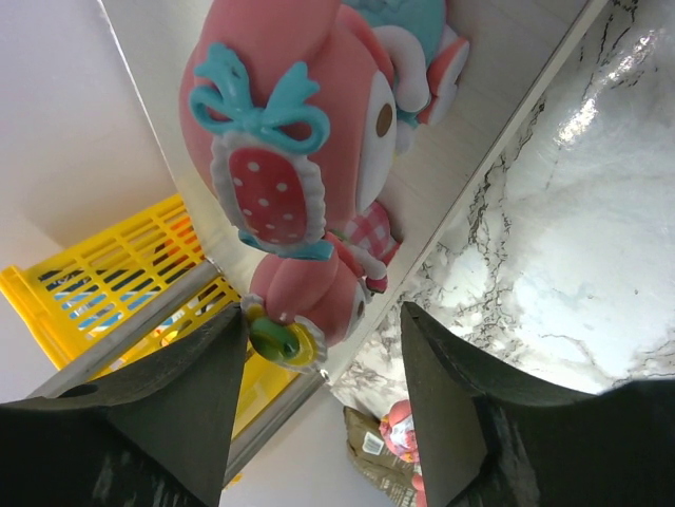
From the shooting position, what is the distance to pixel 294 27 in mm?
72

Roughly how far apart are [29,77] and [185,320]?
28.7cm

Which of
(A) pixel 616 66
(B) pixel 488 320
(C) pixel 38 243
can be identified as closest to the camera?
(A) pixel 616 66

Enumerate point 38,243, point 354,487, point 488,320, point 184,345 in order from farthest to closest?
point 354,487 > point 38,243 > point 488,320 > point 184,345

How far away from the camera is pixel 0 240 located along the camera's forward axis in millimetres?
487

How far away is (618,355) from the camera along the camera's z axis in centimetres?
20.2

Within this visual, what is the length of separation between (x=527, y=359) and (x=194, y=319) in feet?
1.165

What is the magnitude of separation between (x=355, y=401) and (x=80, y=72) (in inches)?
24.54

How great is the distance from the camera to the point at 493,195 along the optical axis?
0.193m

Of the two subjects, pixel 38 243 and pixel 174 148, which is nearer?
pixel 174 148

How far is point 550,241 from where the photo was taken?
18.6 centimetres

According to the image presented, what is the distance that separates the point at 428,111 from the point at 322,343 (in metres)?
0.071

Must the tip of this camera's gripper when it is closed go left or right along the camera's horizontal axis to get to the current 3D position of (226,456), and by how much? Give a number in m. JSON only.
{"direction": "left", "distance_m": 0.027}

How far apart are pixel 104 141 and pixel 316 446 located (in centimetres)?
66.7

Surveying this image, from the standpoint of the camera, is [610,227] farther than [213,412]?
Yes

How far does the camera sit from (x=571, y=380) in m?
0.243

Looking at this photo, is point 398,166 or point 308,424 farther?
point 308,424

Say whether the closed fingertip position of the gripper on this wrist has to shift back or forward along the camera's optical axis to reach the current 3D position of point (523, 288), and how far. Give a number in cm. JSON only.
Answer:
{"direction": "forward", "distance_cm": 7.1}

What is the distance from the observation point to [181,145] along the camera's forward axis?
0.255 meters

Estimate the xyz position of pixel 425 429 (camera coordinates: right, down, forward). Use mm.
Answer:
(22, 45, 107)

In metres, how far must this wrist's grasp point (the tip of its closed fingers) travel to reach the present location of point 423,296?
0.169

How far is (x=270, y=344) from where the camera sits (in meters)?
0.125

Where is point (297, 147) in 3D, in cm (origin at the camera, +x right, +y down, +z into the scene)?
(-0.8, -2.0, 7.8)

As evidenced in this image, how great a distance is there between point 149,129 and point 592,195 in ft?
1.718

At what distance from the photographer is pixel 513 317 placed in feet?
0.797

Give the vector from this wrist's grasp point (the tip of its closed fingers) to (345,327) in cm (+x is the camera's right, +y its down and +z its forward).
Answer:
(0.8, 0.2, -2.2)

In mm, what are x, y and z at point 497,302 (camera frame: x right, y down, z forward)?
(93, 28, 245)
